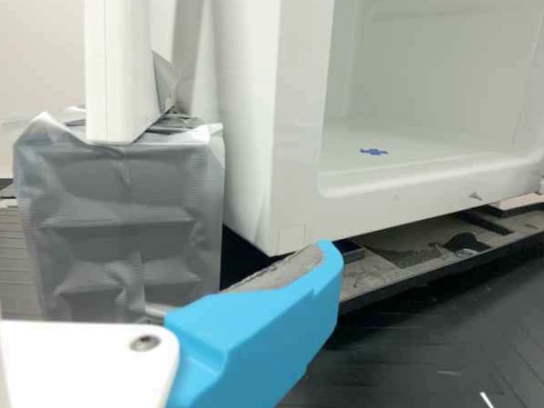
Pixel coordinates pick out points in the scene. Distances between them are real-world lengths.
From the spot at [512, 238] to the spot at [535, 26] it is 18.1 cm.
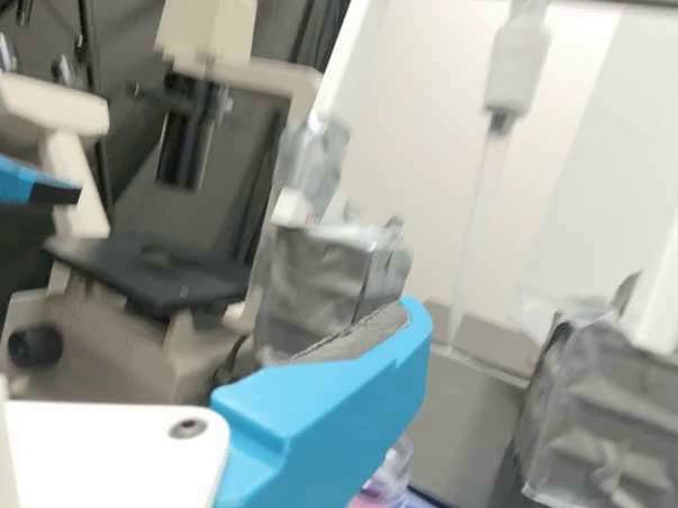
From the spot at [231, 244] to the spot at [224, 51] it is 107.8 cm.
